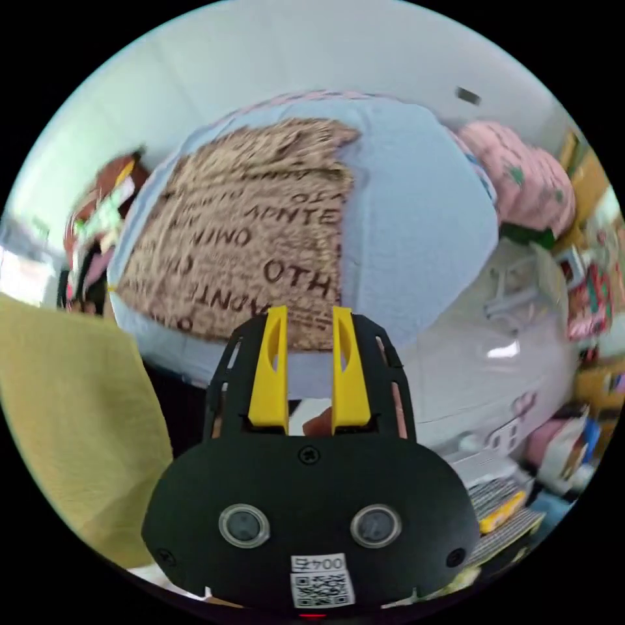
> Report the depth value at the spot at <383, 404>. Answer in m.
0.064
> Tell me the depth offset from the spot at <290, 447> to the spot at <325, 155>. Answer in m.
0.212
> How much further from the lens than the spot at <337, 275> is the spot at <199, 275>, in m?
0.042
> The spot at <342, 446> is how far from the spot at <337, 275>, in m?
0.209
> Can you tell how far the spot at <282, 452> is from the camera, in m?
0.046
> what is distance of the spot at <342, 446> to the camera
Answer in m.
0.047
